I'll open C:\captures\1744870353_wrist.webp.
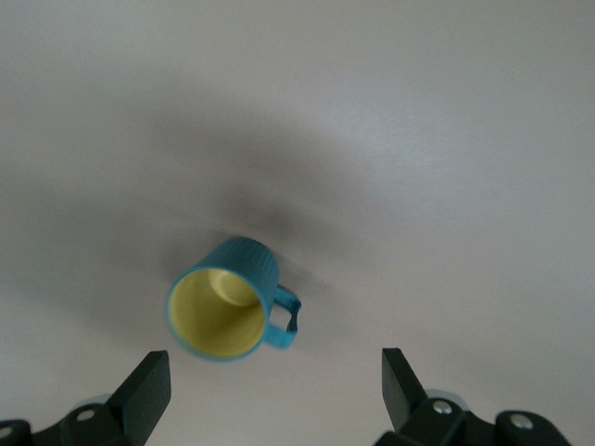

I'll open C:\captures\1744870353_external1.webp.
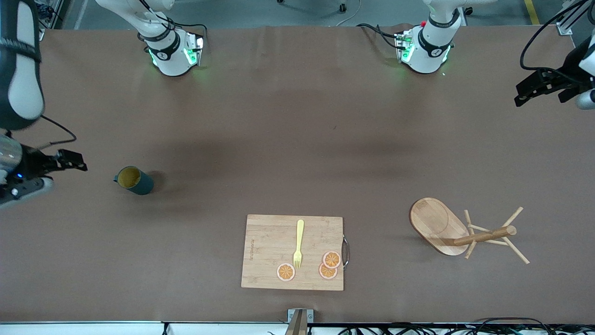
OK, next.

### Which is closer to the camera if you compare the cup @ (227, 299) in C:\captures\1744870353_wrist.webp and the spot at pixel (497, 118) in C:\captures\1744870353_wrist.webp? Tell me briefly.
I'd say the spot at pixel (497, 118) in C:\captures\1744870353_wrist.webp.

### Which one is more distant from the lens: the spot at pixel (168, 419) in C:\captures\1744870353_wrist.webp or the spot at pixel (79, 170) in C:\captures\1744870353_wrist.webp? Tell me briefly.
The spot at pixel (168, 419) in C:\captures\1744870353_wrist.webp.

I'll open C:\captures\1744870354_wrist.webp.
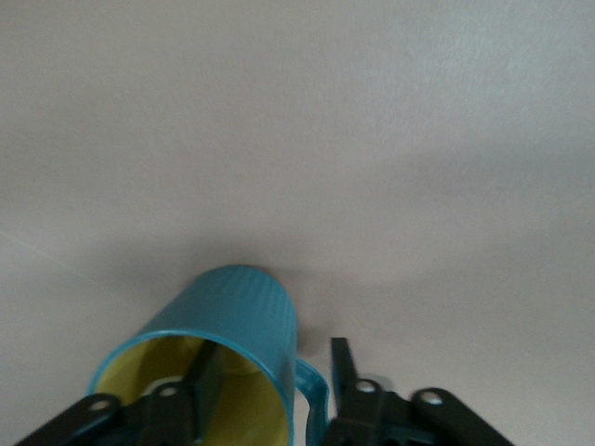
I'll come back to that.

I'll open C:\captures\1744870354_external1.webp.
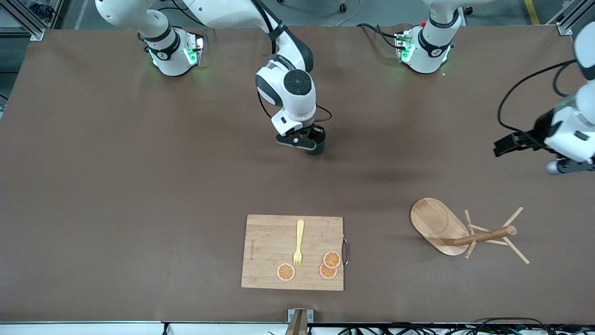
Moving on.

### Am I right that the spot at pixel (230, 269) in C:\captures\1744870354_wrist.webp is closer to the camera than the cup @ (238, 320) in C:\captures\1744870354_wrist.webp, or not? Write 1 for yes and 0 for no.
0

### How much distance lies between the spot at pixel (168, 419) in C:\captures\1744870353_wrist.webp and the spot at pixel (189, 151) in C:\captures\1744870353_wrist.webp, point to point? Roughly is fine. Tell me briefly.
~0.31 m

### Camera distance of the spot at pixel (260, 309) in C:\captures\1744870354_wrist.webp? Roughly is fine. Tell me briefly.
I'd estimate 0.16 m.

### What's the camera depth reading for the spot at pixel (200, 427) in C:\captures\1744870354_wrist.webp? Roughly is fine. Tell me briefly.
About 0.12 m from the camera.

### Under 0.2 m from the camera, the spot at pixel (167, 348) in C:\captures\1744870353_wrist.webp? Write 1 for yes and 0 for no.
0

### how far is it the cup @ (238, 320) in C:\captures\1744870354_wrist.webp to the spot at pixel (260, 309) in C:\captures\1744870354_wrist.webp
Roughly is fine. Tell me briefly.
approx 0.02 m

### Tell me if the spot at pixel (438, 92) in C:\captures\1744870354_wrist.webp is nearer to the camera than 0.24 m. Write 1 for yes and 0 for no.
1

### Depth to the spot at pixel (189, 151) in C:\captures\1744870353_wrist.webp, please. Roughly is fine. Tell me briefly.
Somewhere near 0.34 m.

